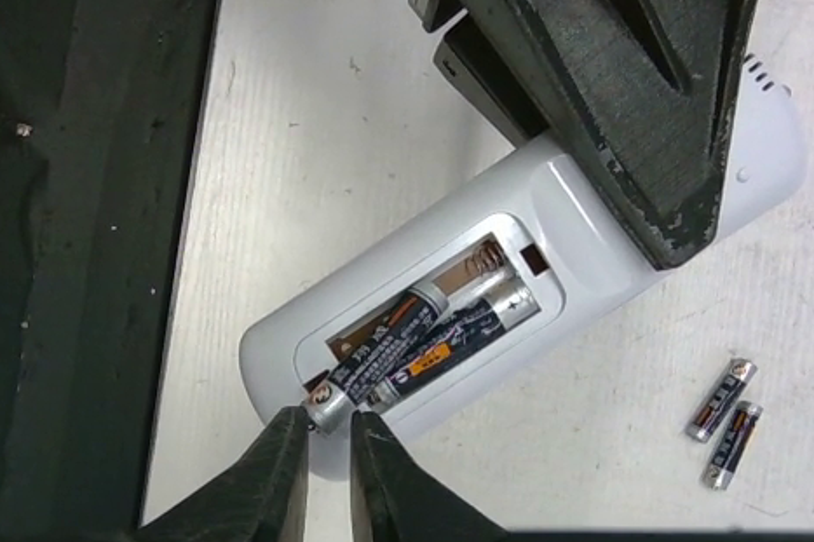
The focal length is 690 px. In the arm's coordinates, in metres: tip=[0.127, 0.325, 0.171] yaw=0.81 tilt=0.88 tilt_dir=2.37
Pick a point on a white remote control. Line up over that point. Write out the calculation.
White remote control: at (553, 258)
Going straight down, the gripper lands at: (326, 424)
Error right in the picture ~ 0.051 m
Error up in the picture ~ 0.038 m
Picture right, in the arm's axes = (cos(yaw), sin(yaw)) = (cos(0.81), sin(0.81)) = (0.689, 0.724)
Picture up, in the arm's axes = (-sin(yaw), cos(yaw)) = (-0.724, 0.689)
Move = error right * picture right + error up * picture up = 0.051 * (0.689, 0.724) + 0.038 * (-0.724, 0.689) = (0.008, 0.063) m
New position = tip + move = (0.127, 0.325) + (0.008, 0.063) = (0.135, 0.388) m
Length of the move = sqrt(0.008**2 + 0.063**2) = 0.064 m
Already lined up (within 0.02 m)? 0.064 >= 0.02, so no
